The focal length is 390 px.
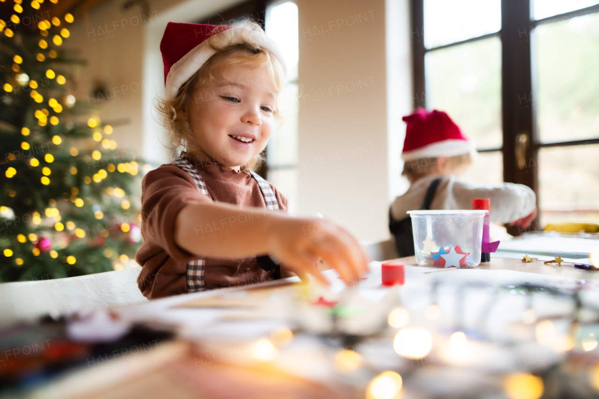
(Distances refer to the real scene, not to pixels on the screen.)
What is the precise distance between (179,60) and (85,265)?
1597 mm

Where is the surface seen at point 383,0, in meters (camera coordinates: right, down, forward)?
(0.38, -0.91, 1.78)

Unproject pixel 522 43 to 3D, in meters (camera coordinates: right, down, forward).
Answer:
(0.93, -0.65, 1.63)

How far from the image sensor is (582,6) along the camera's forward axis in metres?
1.51

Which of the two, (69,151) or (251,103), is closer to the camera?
(251,103)

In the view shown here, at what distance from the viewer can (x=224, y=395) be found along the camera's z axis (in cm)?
22

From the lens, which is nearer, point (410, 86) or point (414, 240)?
point (414, 240)

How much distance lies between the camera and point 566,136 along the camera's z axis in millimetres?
1568

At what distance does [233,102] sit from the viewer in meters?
0.78

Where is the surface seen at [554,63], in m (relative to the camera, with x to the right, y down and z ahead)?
(1.03, -0.55, 1.58)

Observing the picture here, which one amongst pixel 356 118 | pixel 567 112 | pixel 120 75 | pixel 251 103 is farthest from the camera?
pixel 120 75

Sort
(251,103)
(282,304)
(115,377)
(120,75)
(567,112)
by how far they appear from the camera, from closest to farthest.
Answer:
(115,377), (282,304), (251,103), (567,112), (120,75)

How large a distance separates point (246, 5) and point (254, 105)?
224 centimetres

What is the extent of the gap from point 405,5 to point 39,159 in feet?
6.41

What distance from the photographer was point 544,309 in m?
0.38

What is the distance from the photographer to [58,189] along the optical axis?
1995mm

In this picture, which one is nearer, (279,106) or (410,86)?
(279,106)

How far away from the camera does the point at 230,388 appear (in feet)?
0.74

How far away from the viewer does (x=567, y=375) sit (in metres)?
0.24

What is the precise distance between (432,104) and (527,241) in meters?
1.06

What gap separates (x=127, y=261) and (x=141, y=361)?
245cm

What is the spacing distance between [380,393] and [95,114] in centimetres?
254

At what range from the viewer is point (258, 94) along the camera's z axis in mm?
797
